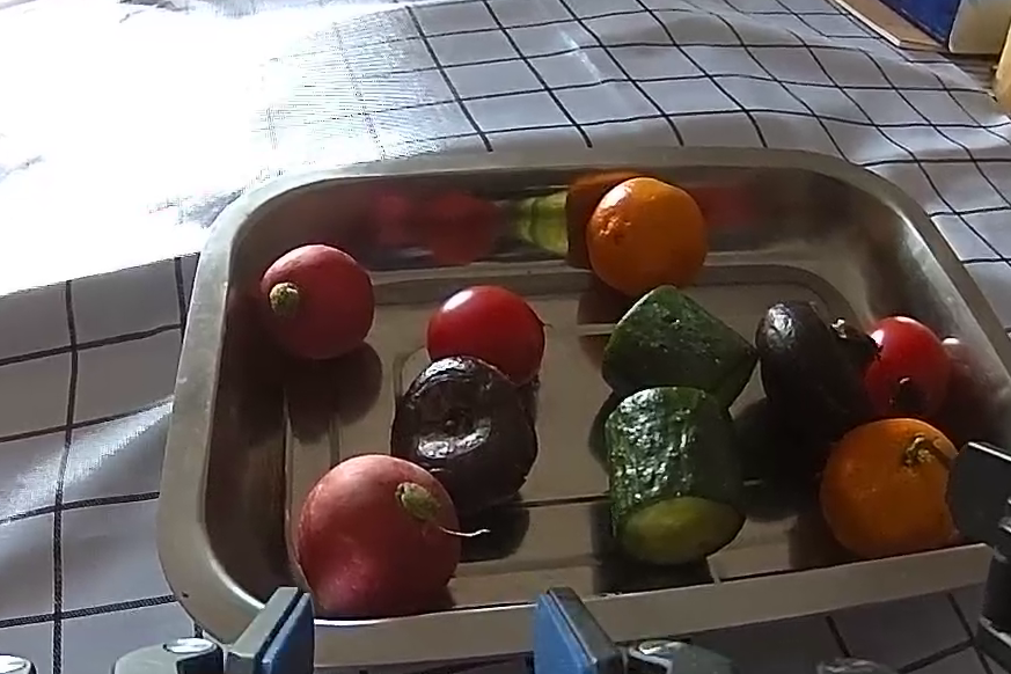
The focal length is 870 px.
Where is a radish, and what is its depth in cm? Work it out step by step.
Location: (379, 539)
Edges: (293, 536), (461, 536)
Apparent size = 461 - 293 = 168 px
Actual size ~ 3.8 cm
Distance = focal length * actual size / apparent size = 870 * 3.8 / 168 = 19.7 cm
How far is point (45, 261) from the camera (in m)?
0.304
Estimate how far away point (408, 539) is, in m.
0.191
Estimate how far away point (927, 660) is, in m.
0.195
